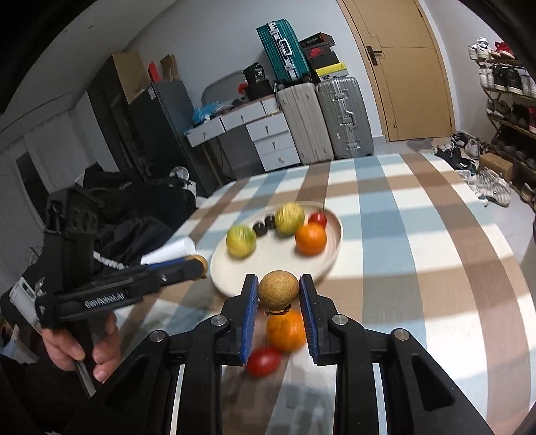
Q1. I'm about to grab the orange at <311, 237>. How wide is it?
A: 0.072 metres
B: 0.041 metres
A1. B

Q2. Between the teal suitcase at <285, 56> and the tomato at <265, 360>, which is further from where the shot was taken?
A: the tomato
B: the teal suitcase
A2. B

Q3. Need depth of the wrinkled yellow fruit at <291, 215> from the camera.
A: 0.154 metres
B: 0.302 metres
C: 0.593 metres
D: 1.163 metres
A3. B

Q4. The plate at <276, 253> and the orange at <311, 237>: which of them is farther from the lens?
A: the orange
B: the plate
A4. B

